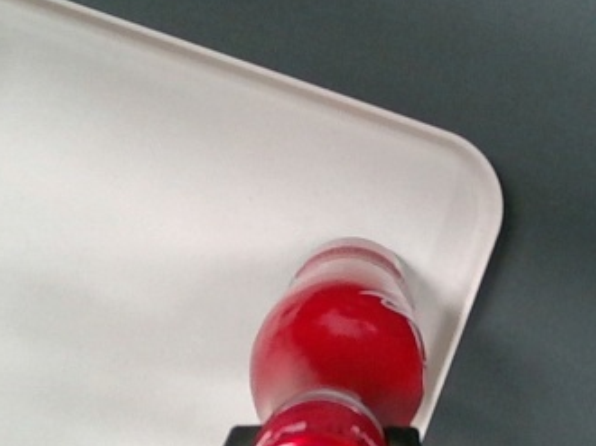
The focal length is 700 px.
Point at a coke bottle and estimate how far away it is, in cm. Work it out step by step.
Location: (335, 358)
Opposite edges: (253, 398), (417, 405)
Size in pixels = √((417 - 253)² + (405 - 398)²) = 164 px
Real size ≈ 4.3 cm
Depth = focal length · real size / size in pixels = 700 · 4.3 / 164 = 18.4 cm
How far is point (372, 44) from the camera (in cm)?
31.5
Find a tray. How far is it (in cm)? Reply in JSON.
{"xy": [46, 262], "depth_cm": 32.3}
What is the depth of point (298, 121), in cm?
31.6
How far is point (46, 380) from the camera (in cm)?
32.1
